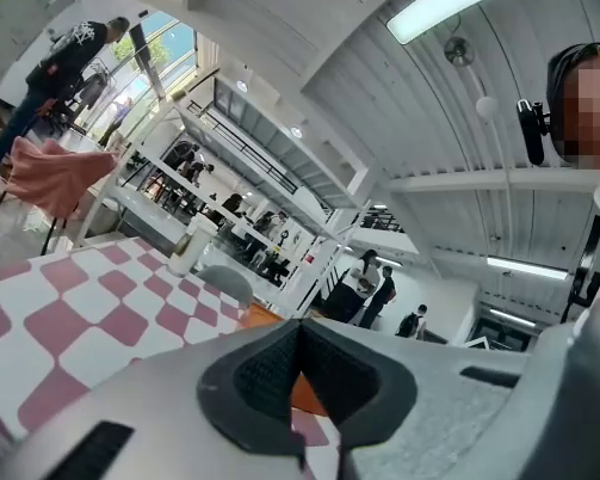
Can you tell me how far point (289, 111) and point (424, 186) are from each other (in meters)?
6.606

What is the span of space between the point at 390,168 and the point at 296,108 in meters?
1.656

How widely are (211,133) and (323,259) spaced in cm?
170.6

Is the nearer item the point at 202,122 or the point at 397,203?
the point at 202,122

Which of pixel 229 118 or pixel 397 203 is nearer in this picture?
pixel 229 118

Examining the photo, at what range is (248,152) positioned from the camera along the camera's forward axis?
7014mm

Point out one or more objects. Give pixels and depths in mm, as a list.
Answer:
- box (301,394): 288 mm

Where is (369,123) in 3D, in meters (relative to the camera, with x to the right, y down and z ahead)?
(0.909, -1.508, 2.008)

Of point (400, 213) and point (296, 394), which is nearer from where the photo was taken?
point (296, 394)

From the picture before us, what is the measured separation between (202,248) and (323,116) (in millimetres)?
2381

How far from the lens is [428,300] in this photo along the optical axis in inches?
153.04

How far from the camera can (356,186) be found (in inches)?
94.88

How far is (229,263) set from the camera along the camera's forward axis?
1.780 metres

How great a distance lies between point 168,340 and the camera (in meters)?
0.256

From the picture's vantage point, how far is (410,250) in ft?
12.954

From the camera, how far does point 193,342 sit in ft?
0.986

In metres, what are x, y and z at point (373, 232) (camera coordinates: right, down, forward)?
(2.207, -0.220, 5.169)

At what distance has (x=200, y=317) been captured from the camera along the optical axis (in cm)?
39.7
